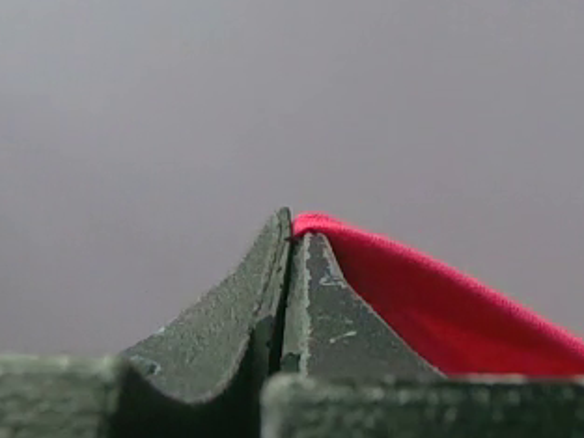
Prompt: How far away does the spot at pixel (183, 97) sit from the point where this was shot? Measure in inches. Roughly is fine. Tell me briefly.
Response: From the viewpoint of this photo, the spot at pixel (183, 97) is 31 in away.

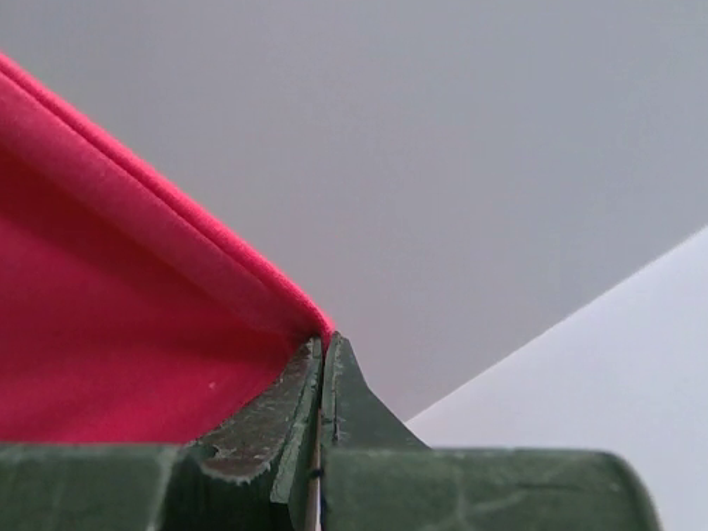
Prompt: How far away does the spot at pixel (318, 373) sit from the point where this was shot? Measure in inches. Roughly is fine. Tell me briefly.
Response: From the viewpoint of this photo, the spot at pixel (318, 373) is 5 in away.

